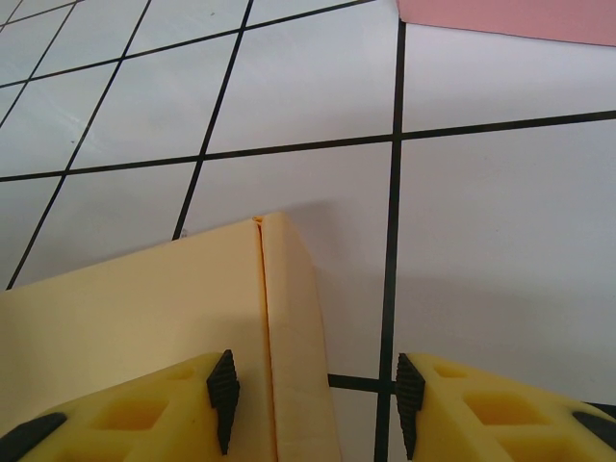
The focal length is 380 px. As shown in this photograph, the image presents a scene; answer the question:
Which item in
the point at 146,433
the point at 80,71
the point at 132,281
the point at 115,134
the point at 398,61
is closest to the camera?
the point at 146,433

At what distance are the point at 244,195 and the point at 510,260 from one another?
0.112 m

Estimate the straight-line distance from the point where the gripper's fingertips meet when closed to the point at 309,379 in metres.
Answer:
0.020

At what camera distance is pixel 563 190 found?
0.424 feet

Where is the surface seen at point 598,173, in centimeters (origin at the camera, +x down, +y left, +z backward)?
(-2.1, -9.9, -12.8)

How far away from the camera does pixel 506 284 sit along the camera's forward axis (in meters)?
0.122

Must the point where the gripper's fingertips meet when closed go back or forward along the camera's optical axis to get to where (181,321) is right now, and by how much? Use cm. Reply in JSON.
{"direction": "forward", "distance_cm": 2.1}

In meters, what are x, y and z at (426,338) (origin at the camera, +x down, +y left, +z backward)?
(0.033, -0.039, -0.123)

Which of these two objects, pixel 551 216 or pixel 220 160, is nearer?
pixel 551 216

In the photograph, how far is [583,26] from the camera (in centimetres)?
14.6

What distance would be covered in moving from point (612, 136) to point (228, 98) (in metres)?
0.176

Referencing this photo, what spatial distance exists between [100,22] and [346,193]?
0.292m

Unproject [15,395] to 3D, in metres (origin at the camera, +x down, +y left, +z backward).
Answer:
(0.053, 0.097, -0.125)

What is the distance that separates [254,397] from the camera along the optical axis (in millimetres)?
96

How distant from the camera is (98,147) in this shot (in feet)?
0.763

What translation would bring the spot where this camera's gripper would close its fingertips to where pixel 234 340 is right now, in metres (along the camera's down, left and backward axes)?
(-0.005, 0.022, -0.013)

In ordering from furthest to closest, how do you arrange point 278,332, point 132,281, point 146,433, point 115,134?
point 115,134, point 132,281, point 278,332, point 146,433

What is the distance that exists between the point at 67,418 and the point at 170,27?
0.281 meters

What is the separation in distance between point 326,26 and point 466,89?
0.307 feet

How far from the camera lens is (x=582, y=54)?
15.1cm

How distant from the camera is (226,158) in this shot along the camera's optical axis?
0.191 m

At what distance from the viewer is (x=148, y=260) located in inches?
4.99

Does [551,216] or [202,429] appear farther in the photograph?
[551,216]

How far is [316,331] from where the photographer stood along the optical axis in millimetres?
128

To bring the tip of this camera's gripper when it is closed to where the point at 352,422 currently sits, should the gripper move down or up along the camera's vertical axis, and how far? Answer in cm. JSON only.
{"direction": "down", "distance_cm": 2.4}

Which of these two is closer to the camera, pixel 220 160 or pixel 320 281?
pixel 320 281

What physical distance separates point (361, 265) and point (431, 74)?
0.316 ft
